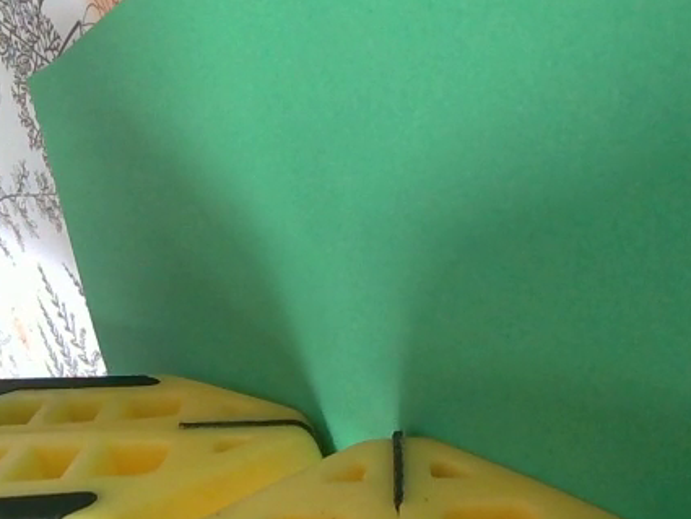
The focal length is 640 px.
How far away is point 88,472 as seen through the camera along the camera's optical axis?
0.310 ft

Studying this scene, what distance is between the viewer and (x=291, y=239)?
0.321ft

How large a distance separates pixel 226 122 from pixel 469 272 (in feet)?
0.160

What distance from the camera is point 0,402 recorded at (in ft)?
0.388

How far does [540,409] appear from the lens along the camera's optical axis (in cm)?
7.2

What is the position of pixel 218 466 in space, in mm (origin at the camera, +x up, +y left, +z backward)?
(-30, 18, -96)

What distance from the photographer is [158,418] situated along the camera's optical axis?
112 mm

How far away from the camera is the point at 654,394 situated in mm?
60

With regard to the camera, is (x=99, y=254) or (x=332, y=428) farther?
(x=99, y=254)

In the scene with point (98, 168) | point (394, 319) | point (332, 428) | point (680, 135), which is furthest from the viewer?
point (98, 168)

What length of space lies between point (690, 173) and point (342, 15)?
0.143 feet

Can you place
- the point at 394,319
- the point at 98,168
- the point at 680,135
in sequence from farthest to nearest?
the point at 98,168 → the point at 394,319 → the point at 680,135

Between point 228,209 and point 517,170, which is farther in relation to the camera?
point 228,209

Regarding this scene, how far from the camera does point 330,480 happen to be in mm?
79

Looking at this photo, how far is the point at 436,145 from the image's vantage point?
0.070 meters

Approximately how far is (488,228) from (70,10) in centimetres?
10.7

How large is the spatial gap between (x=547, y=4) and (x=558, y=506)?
52 millimetres

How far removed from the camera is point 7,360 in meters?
0.322

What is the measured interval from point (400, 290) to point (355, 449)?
2.3 centimetres

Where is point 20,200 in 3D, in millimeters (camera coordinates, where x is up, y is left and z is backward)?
(19, 104, -210)

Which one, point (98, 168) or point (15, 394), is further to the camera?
point (98, 168)

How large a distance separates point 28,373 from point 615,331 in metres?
0.291

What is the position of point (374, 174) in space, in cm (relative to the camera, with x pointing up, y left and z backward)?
(1.1, -0.4, -8.0)
